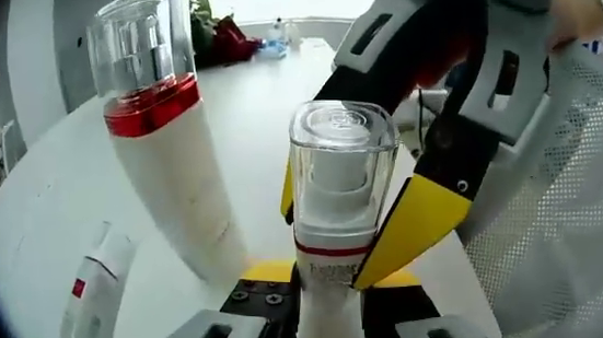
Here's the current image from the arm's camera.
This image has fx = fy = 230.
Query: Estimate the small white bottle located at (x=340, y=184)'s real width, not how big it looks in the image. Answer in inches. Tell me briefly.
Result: Around 1.2 inches, I'd say.
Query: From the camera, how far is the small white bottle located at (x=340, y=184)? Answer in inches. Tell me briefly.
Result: Approximately 2.5 inches.
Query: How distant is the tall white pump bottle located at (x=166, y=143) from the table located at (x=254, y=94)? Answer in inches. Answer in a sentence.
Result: That's roughly 15.9 inches.
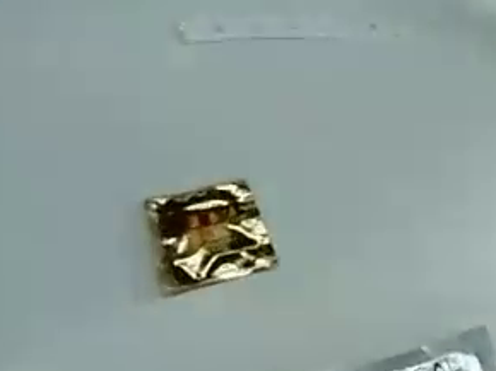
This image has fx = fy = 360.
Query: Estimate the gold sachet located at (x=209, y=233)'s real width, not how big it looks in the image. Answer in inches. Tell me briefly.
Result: Around 2.4 inches, I'd say.
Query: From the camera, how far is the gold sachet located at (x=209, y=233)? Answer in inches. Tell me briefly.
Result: Approximately 7.8 inches.
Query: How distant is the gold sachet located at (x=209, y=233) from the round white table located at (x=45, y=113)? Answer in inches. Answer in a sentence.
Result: That's roughly 7.3 inches.
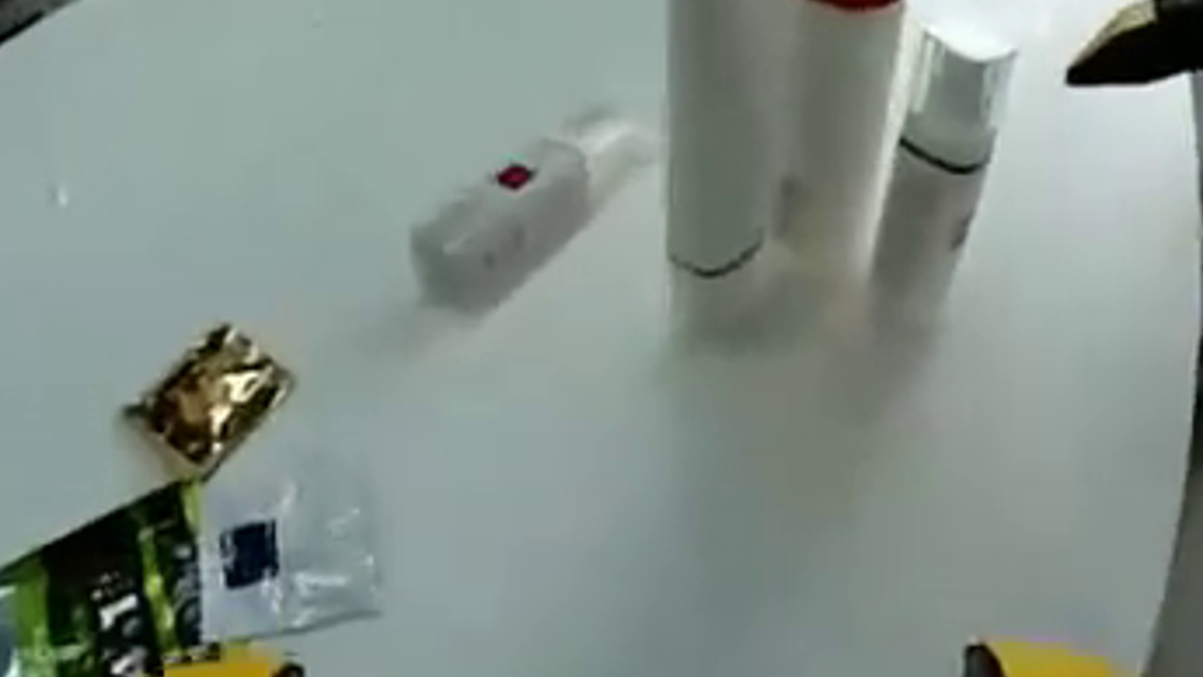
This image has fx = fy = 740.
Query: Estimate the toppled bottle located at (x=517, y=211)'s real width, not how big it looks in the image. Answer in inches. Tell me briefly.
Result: Around 1.7 inches, I'd say.
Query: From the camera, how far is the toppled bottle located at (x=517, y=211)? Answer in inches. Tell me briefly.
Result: Approximately 11.7 inches.
